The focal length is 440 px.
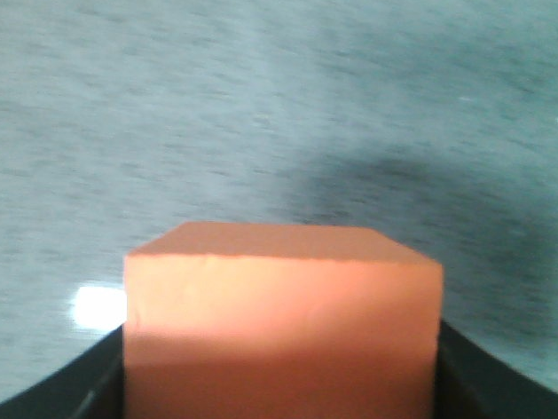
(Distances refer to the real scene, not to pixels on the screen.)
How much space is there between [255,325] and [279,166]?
13.5 cm

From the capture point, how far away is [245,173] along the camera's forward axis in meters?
0.210

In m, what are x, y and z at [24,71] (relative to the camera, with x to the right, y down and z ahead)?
(-0.129, -0.070, 0.220)

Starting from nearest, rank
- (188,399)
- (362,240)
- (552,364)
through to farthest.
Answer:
(188,399)
(362,240)
(552,364)

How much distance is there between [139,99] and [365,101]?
110mm

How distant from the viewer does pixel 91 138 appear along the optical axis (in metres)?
0.217

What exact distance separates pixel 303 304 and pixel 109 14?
19.9cm

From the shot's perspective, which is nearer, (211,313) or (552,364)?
(211,313)

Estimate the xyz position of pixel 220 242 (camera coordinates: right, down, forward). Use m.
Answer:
(-0.013, 0.007, 0.097)

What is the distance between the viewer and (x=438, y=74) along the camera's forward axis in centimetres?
20.3

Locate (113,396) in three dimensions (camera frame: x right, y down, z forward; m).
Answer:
(-0.029, 0.033, 0.078)

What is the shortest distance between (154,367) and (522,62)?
203 millimetres

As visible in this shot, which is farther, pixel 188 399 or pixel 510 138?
pixel 510 138

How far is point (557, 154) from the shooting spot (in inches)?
7.80

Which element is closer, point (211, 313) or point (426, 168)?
point (211, 313)

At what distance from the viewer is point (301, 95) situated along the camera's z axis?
20.9 centimetres

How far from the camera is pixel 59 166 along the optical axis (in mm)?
218

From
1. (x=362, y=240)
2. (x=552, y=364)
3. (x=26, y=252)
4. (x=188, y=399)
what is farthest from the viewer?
(x=26, y=252)

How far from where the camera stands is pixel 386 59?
0.205 meters

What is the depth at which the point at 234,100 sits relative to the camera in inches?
8.32

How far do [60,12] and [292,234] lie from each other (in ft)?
0.613

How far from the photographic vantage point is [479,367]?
7.7 cm

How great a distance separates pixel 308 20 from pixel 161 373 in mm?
179
